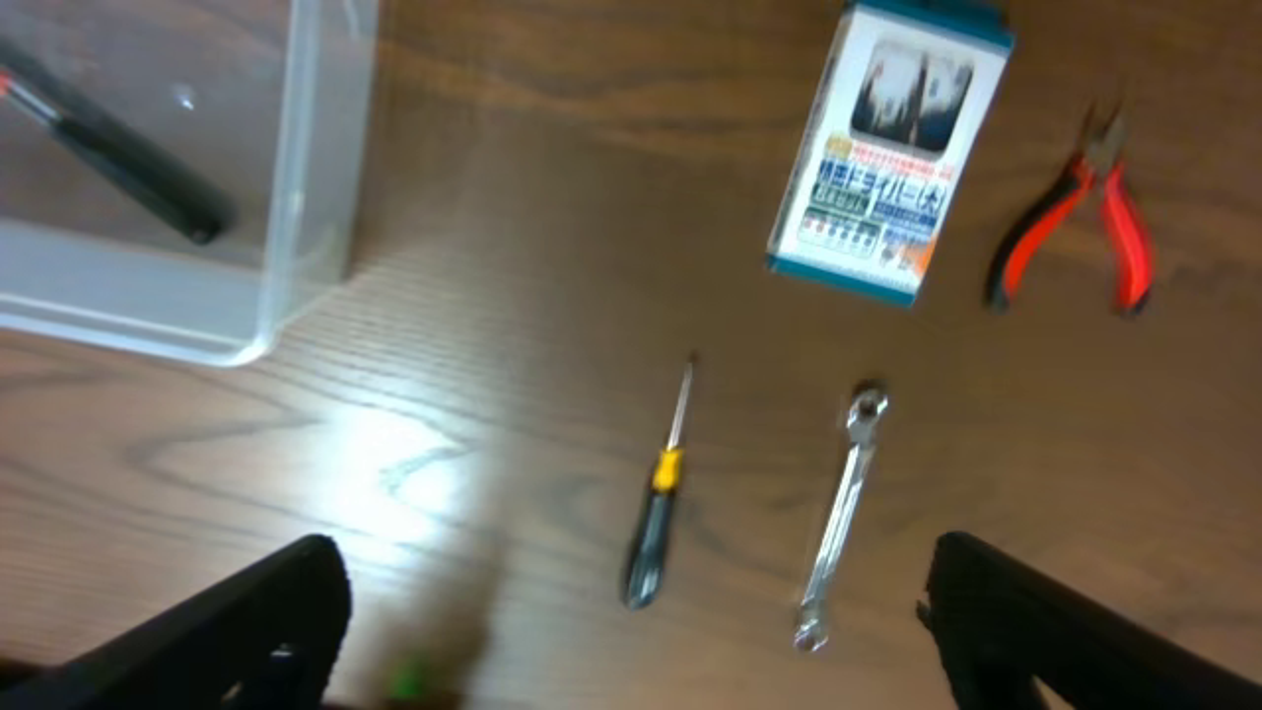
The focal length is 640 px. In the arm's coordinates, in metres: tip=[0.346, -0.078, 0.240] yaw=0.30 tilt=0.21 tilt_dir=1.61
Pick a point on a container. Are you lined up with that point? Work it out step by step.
Container: at (229, 77)
Where the gripper would land: (602, 310)
Error right in the picture: about -0.180 m
Error up in the picture: about 0.116 m
Picture right, in the arm's axes = (cos(yaw), sin(yaw)) = (cos(0.30), sin(0.30)) = (0.955, 0.296)
Picture up, in the arm's axes = (-sin(yaw), cos(yaw)) = (-0.296, 0.955)
Move = error right * picture right + error up * picture up = -0.180 * (0.955, 0.296) + 0.116 * (-0.296, 0.955) = (-0.206, 0.058) m
New position = tip + move = (0.346, -0.078) + (-0.206, 0.058) = (0.140, -0.020) m
Length of the move = sqrt((-0.206)^2 + 0.058^2) = 0.214 m
Lined up (within 0.02 m)? 0.214 >= 0.02, so no
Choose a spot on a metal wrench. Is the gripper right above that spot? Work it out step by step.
Metal wrench: at (870, 403)
Where the gripper would land: (602, 310)
Error right in the picture: about 0.148 m
Error up in the picture: about -0.052 m
Picture right, in the arm's axes = (cos(yaw), sin(yaw)) = (cos(0.30), sin(0.30)) = (0.955, 0.296)
Picture up, in the arm's axes = (-sin(yaw), cos(yaw)) = (-0.296, 0.955)
Move = error right * picture right + error up * picture up = 0.148 * (0.955, 0.296) + (-0.052) * (-0.296, 0.955) = (0.157, -0.006) m
New position = tip + move = (0.346, -0.078) + (0.157, -0.006) = (0.503, -0.084) m
Length of the move = sqrt(0.157^2 + (-0.006)^2) = 0.157 m
Lined up (within 0.02 m)? 0.157 >= 0.02, so no
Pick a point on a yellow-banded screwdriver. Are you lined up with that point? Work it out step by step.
Yellow-banded screwdriver: at (645, 559)
Where the gripper would land: (602, 310)
Error right in the picture: about 0.024 m
Error up in the picture: about -0.139 m
Picture right, in the arm's axes = (cos(yaw), sin(yaw)) = (cos(0.30), sin(0.30)) = (0.955, 0.296)
Picture up, in the arm's axes = (-sin(yaw), cos(yaw)) = (-0.296, 0.955)
Move = error right * picture right + error up * picture up = 0.024 * (0.955, 0.296) + (-0.139) * (-0.296, 0.955) = (0.064, -0.126) m
New position = tip + move = (0.346, -0.078) + (0.064, -0.126) = (0.410, -0.204) m
Length of the move = sqrt(0.064^2 + (-0.126)^2) = 0.141 m
Lined up (within 0.02 m)? 0.141 >= 0.02, so no
